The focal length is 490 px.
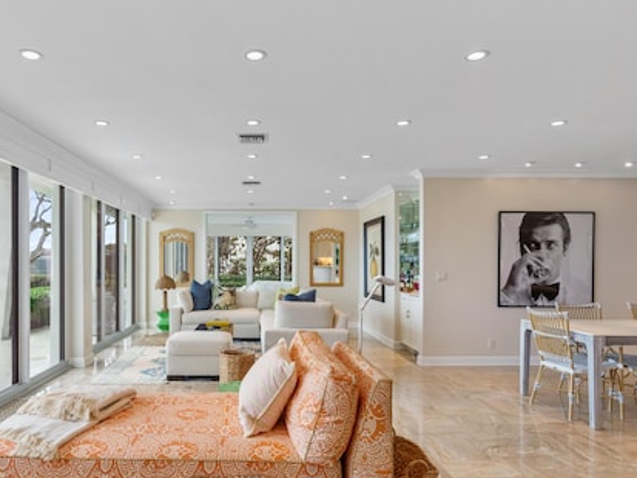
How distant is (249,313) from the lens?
8079 millimetres

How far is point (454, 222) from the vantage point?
6688mm

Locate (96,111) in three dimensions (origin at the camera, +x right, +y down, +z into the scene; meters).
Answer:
(-1.77, -1.01, 3.77)

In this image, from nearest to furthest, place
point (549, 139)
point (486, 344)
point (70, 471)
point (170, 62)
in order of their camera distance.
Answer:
point (70, 471)
point (170, 62)
point (549, 139)
point (486, 344)

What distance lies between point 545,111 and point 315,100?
1.87m

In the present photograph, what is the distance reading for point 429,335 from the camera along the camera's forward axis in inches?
259

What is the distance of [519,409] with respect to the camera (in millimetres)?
4649

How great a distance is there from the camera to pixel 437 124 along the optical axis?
4497 mm

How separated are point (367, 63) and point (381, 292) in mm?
6058

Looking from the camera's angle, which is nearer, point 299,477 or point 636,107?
point 299,477

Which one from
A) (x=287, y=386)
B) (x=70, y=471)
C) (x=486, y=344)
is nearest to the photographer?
(x=70, y=471)

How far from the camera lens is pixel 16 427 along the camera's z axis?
2.04 metres

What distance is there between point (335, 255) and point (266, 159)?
5140 millimetres

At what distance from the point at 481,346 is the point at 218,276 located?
5.87 meters

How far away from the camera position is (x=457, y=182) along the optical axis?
6733mm

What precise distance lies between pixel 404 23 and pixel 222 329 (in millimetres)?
5497

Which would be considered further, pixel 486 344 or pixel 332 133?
pixel 486 344

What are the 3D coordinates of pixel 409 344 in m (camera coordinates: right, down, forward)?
(1.31, 1.57, 7.39)

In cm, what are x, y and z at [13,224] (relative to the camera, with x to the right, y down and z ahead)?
(-297, -15, 445)

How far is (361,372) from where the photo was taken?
2.31m

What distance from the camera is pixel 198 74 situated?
10.2 ft

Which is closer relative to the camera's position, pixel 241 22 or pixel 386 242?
pixel 241 22

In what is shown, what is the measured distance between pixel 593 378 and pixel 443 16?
3205mm
